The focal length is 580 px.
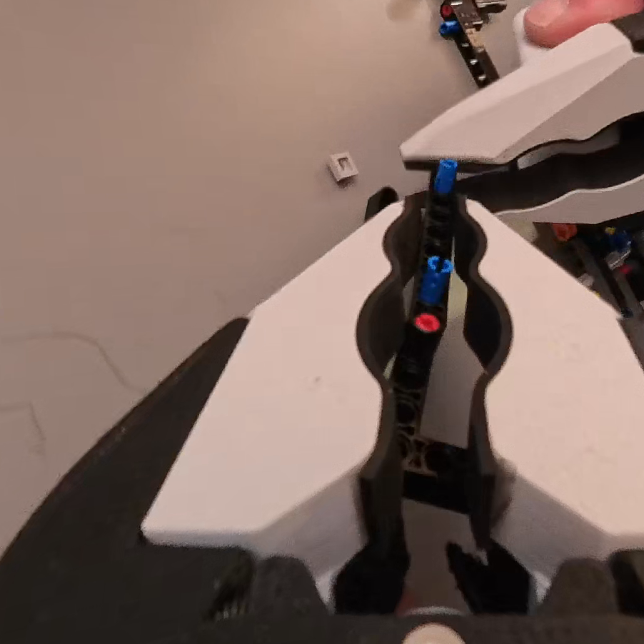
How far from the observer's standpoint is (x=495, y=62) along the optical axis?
0.835ft

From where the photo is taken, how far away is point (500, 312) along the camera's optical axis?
9.2 centimetres

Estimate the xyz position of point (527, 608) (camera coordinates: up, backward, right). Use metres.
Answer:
(-0.090, -0.182, 0.067)

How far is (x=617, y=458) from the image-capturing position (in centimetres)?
6.7

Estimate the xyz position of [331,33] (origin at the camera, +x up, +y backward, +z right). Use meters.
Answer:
(0.106, -0.204, 0.005)

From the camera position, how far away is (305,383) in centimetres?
8.5

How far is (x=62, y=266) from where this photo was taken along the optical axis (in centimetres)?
14.4

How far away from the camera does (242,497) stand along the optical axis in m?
0.072

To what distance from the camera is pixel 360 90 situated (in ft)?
0.671

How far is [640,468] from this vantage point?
6.5cm

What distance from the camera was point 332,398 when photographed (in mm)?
82

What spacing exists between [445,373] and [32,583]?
0.471ft

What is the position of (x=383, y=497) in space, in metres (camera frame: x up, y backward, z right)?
(-0.022, -0.077, 0.009)
